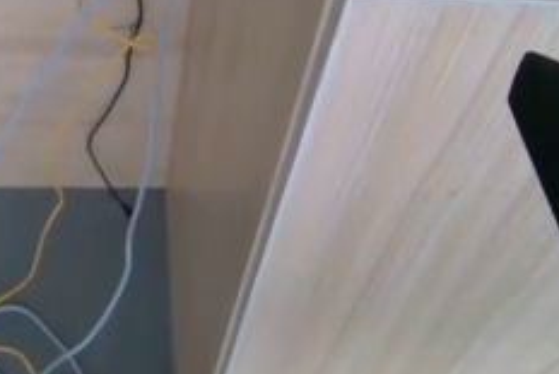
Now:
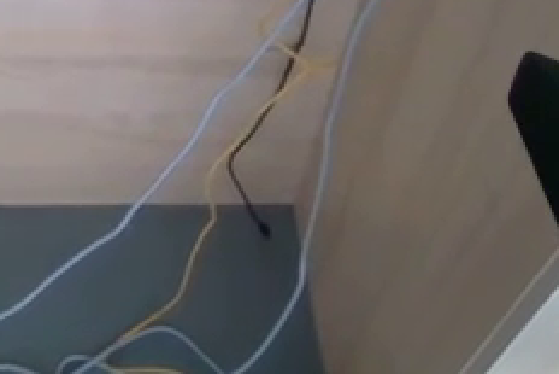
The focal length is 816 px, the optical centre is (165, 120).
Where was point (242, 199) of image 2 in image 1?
[102, 181]
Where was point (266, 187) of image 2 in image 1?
[126, 169]
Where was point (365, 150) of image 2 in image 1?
[190, 129]
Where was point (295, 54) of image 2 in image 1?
[129, 33]
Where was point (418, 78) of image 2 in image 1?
[213, 53]
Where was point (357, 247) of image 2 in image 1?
[186, 226]
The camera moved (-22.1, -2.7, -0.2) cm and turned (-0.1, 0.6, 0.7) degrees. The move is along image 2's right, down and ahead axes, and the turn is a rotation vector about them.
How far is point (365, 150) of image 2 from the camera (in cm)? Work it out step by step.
In image 1: (190, 129)
Lens distortion: small
Corrected for the turn = (190, 129) rotated by (0.1, -0.6, -0.7) degrees = (182, 127)
Parallax in x = 182 - 365 = -183 px
Pixels from centre = 182 - 165 = 17 px
Depth = (focal length * move right - pixels from centre * move ahead) / parallax = (816 * (-22.1) - 17 * (-0.2)) / (-183) = (-18033.6 - (-3.4)) / (-183) = -18030.2 / (-183) = 98.5 cm
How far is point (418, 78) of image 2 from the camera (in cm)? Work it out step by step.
In image 1: (213, 53)
Lens distortion: small
Corrected for the turn = (213, 53) rotated by (0.1, -0.6, -0.7) degrees = (204, 51)
Parallax in x = 204 - 418 = -214 px
Pixels from centre = 204 - 165 = 39 px
Depth = (focal length * move right - pixels from centre * move ahead) / parallax = (816 * (-22.1) - 39 * (-0.2)) / (-214) = (-18033.6 - (-7.8)) / (-214) = -18025.8 / (-214) = 84.2 cm
